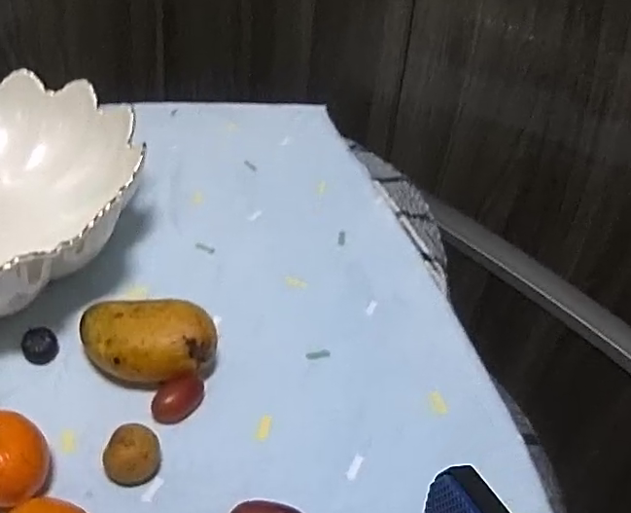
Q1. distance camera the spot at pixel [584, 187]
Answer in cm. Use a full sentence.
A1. Measured from the camera, the spot at pixel [584, 187] is 45.3 centimetres away.

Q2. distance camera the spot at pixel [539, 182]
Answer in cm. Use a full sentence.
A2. Measured from the camera, the spot at pixel [539, 182] is 48.2 centimetres away.

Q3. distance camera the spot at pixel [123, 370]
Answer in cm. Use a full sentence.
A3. Measured from the camera, the spot at pixel [123, 370] is 28.3 centimetres away.

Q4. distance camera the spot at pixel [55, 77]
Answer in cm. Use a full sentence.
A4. Measured from the camera, the spot at pixel [55, 77] is 67.4 centimetres away.

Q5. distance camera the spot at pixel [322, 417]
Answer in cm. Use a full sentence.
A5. Measured from the camera, the spot at pixel [322, 417] is 29.6 centimetres away.

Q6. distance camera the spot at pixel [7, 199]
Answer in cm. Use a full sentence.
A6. Measured from the camera, the spot at pixel [7, 199] is 40.0 centimetres away.

